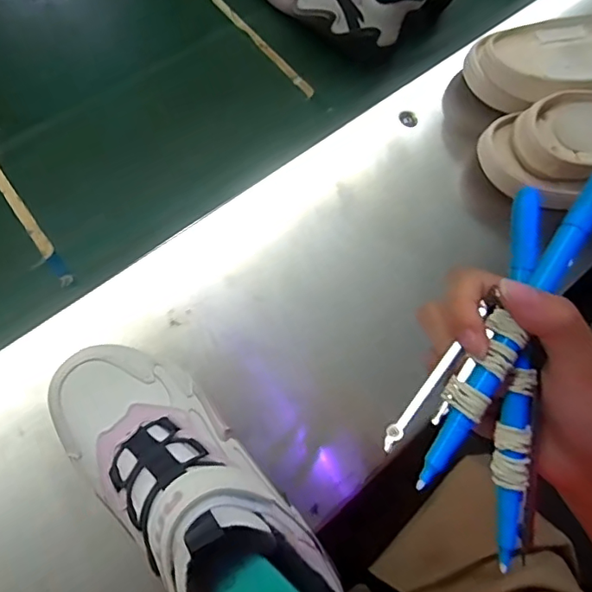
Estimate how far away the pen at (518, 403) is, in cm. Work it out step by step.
Opposite edges: (530, 186), (504, 573)
Physical span across the line of sight ≈ 17.5 cm
Span in the image = sqrt((530 - 504)^2 + (573 - 186)^2) = 388 px
Focal length ≈ 490 px
Depth = focal length * physical span / span in the image = 490 * 17.5 / 388 = 22.1 cm
